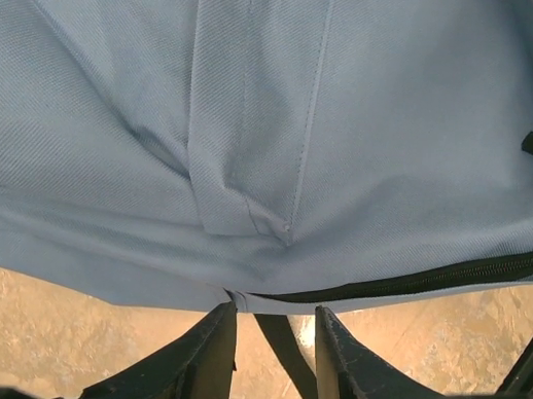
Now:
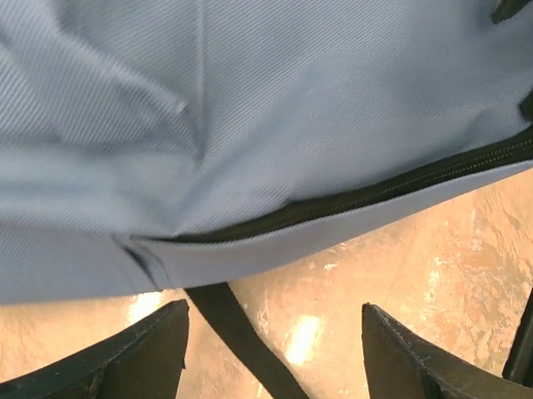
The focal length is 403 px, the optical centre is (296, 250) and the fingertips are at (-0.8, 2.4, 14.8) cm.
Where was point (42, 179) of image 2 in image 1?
[181, 244]
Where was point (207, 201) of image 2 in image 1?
[289, 275]
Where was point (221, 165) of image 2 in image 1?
[303, 254]
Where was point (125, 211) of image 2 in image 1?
[235, 274]
